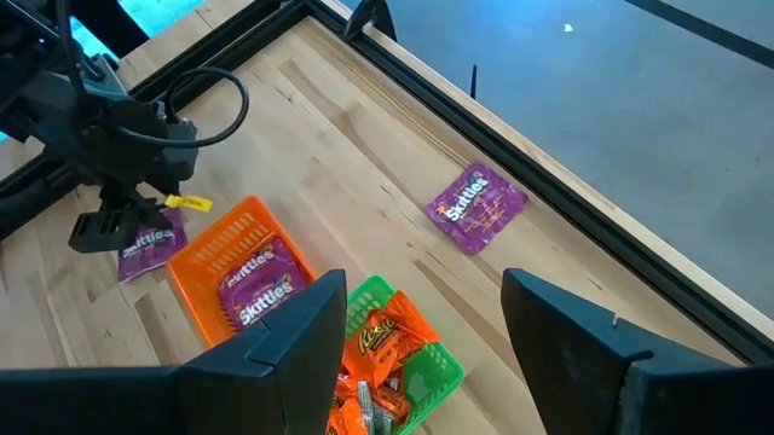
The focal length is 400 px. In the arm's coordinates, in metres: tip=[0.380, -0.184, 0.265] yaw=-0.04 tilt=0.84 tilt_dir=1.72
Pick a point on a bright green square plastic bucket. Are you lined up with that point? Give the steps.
Bright green square plastic bucket: pixel (433, 372)
Going straight down, the gripper lands at: (472, 374)
Offset right in the picture: about -0.032 m
Offset up in the picture: about 0.001 m
Picture right, in the arm's axes = (cos(yaw), sin(yaw)) = (cos(-0.04), sin(-0.04)) = (0.999, -0.040)
Picture up, in the arm's axes = (-sin(yaw), cos(yaw)) = (0.040, 0.999)
Move = offset right * picture right + offset up * picture up = -0.032 * (0.999, -0.040) + 0.001 * (0.040, 0.999) = (-0.032, 0.002) m
Goal = tip + move = (0.380, -0.184) + (-0.032, 0.002) = (0.348, -0.182) m
Length of the move = sqrt((-0.032)^2 + 0.002^2) = 0.032 m
Lined up (within 0.02 m)? 0.032 >= 0.02, so no
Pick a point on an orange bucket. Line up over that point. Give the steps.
Orange bucket: pixel (237, 235)
Going straight down, the gripper lands at: (472, 374)
Offset right in the picture: about -0.233 m
Offset up in the picture: about 0.138 m
Picture right, in the arm's axes = (cos(yaw), sin(yaw)) = (cos(-0.04), sin(-0.04)) = (0.999, -0.040)
Picture up, in the arm's axes = (-sin(yaw), cos(yaw)) = (0.040, 0.999)
Move = offset right * picture right + offset up * picture up = -0.233 * (0.999, -0.040) + 0.138 * (0.040, 0.999) = (-0.227, 0.147) m
Goal = tip + move = (0.380, -0.184) + (-0.227, 0.147) = (0.153, -0.037) m
Length of the move = sqrt((-0.227)^2 + 0.147^2) = 0.270 m
Lined up before the move (within 0.02 m)? 0.270 >= 0.02, so no
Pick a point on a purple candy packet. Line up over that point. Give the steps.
Purple candy packet: pixel (261, 283)
Going straight down, the gripper lands at: (472, 374)
Offset right in the picture: about -0.201 m
Offset up in the picture: about 0.086 m
Picture right, in the arm's axes = (cos(yaw), sin(yaw)) = (cos(-0.04), sin(-0.04)) = (0.999, -0.040)
Picture up, in the arm's axes = (-sin(yaw), cos(yaw)) = (0.040, 0.999)
Move = offset right * picture right + offset up * picture up = -0.201 * (0.999, -0.040) + 0.086 * (0.040, 0.999) = (-0.197, 0.094) m
Goal = tip + move = (0.380, -0.184) + (-0.197, 0.094) = (0.183, -0.090) m
Length of the move = sqrt((-0.197)^2 + 0.094^2) = 0.218 m
Lined up before the move (within 0.02 m)? 0.218 >= 0.02, so no
